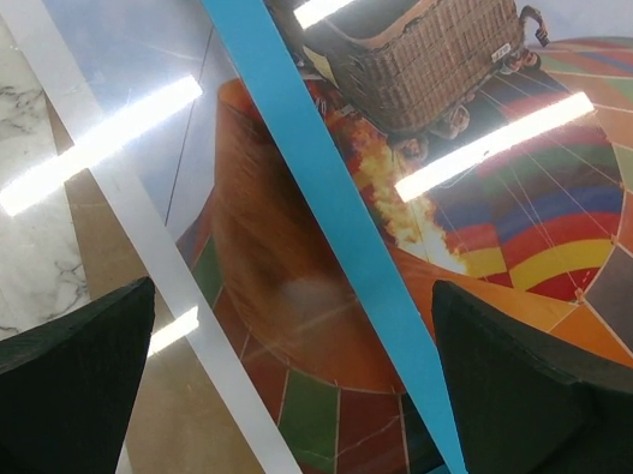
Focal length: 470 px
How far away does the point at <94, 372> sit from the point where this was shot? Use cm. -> Estimated at 10.8cm.
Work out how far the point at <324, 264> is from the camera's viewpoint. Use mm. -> Maybe 214mm.
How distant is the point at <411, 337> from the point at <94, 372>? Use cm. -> They're about 13.2cm apart.
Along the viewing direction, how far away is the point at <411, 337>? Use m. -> The depth is 0.202m.
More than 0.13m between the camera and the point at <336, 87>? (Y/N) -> Y
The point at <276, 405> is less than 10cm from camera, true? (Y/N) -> N
